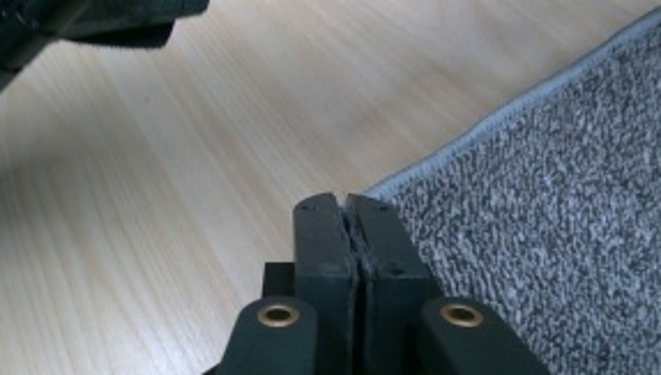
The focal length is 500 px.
the spot at (263, 348) distance to camera = 0.06 meters
measured depth of the spot at (17, 132) = 0.20 meters
distance from camera to the spot at (201, 51) = 0.22 meters
farther-by the spot at (392, 106) vs the spot at (130, 249) = 0.03 meters
range to the spot at (109, 263) = 0.16 meters
